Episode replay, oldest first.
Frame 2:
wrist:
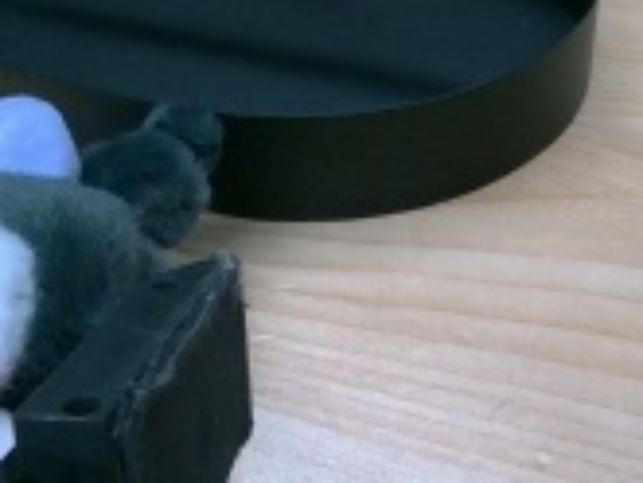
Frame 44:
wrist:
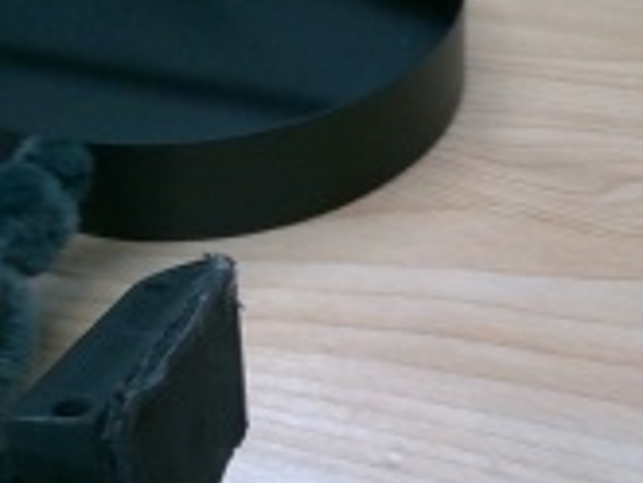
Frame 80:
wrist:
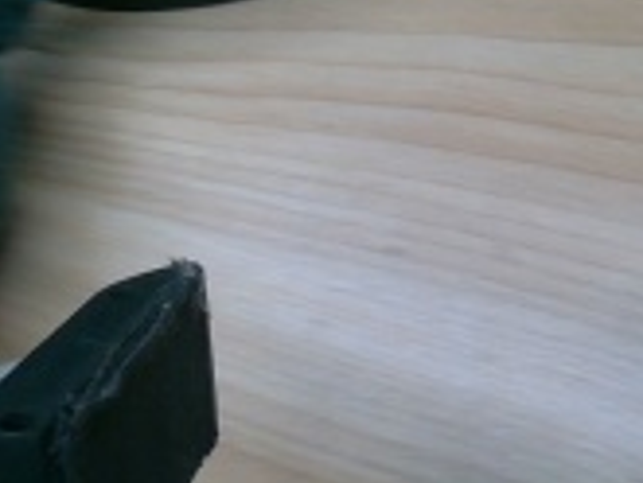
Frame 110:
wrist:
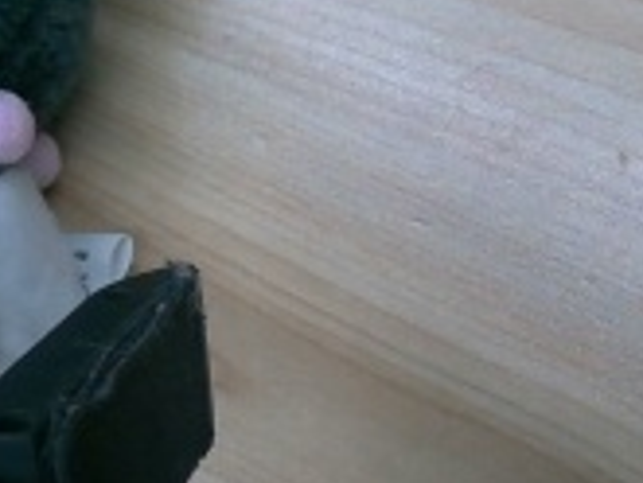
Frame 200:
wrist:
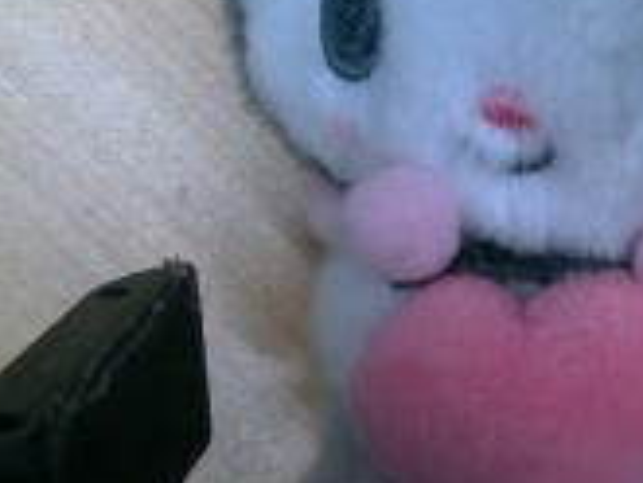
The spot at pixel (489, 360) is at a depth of 2.3 inches.
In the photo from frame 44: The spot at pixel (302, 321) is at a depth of 7.6 inches.
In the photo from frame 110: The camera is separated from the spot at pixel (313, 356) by 5.4 inches.
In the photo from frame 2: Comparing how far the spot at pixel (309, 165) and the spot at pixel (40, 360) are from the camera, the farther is the spot at pixel (309, 165).
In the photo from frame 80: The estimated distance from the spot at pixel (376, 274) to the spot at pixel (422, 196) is 0.7 inches.
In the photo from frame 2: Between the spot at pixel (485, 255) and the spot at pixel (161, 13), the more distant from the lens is the spot at pixel (161, 13).
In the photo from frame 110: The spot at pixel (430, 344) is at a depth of 5.3 inches.
